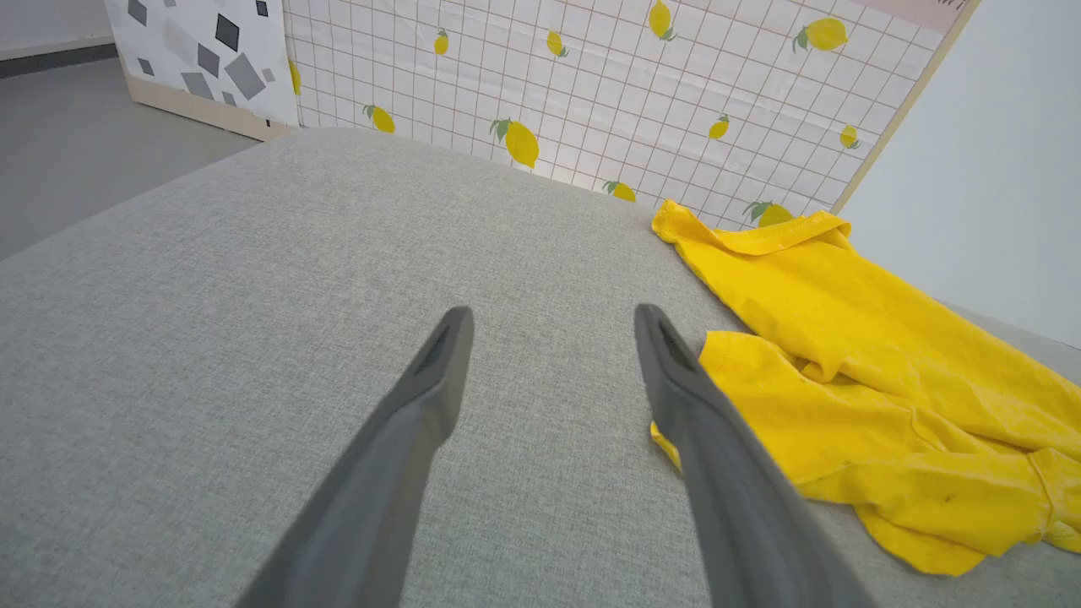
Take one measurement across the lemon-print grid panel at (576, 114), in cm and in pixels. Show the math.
Actual span ≈ 127.3 cm
Edge pixels: (299, 114), (896, 114)
Apparent span = 896 - 299 = 597 px
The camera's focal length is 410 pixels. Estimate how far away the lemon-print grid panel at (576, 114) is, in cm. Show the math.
Depth = focal length · actual span / apparent span = 410 · 127.3 / 597 = 87.4 cm
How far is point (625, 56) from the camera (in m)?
0.77
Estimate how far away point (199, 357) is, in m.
0.19
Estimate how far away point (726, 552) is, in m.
0.06
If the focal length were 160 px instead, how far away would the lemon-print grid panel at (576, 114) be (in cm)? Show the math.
Depth = focal length · actual span / apparent span = 160 · 127.3 / 597 = 34.1 cm
